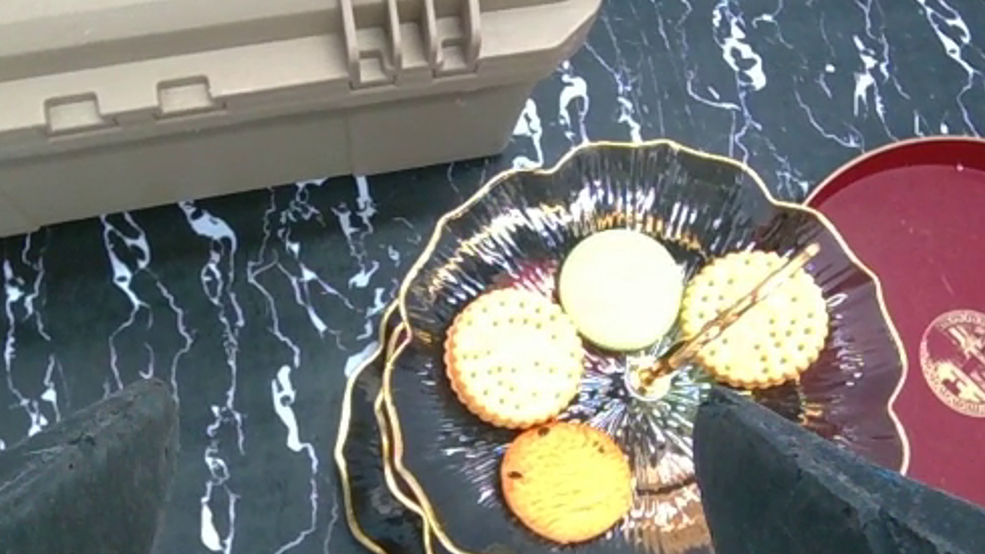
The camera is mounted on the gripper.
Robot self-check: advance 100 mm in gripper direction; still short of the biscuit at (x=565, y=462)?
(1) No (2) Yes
(1) No
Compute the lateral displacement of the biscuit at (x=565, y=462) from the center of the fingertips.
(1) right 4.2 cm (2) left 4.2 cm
(1) right 4.2 cm
